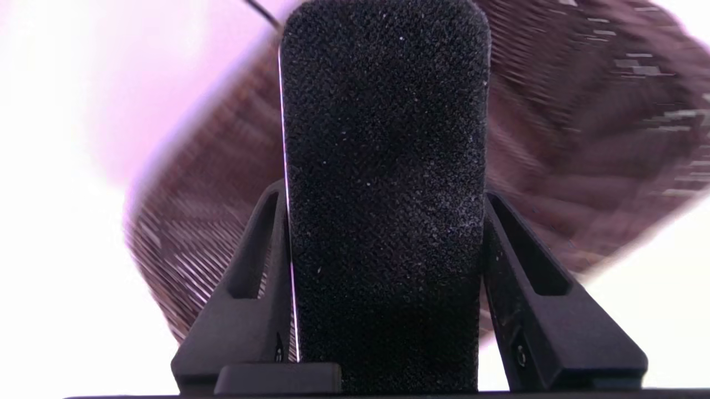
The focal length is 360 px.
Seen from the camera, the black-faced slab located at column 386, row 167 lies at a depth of 3.8 in.
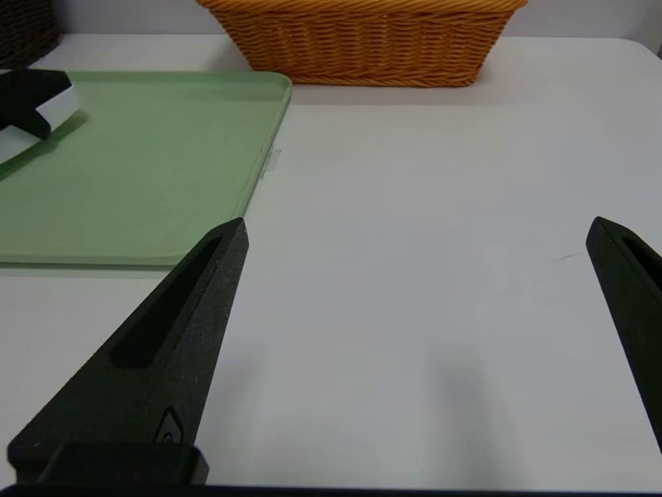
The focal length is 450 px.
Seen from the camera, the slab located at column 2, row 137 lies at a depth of 13.6 in.
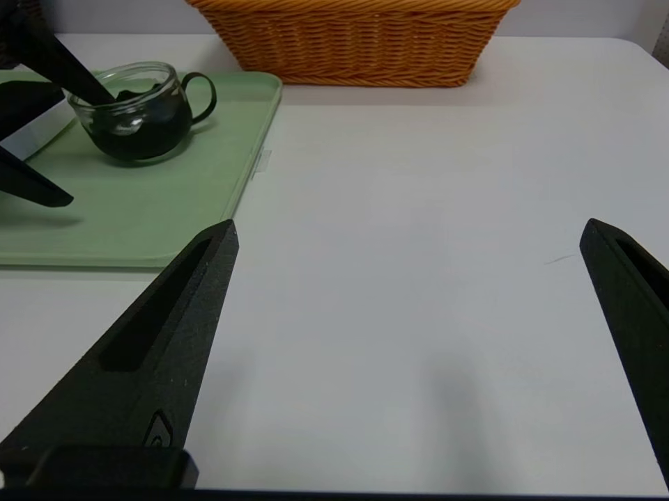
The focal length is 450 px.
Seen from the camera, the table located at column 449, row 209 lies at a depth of 11.9 in.
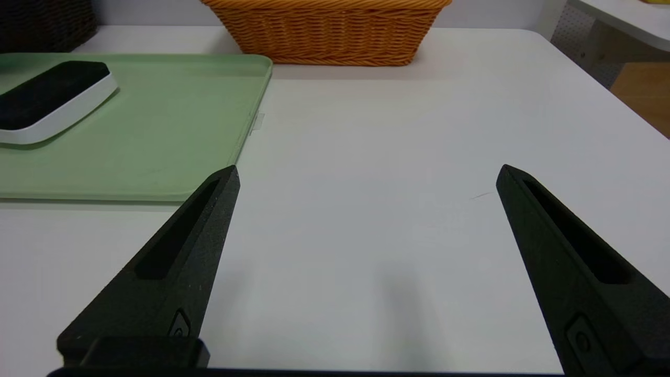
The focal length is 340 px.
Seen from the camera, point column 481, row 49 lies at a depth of 19.6 in.
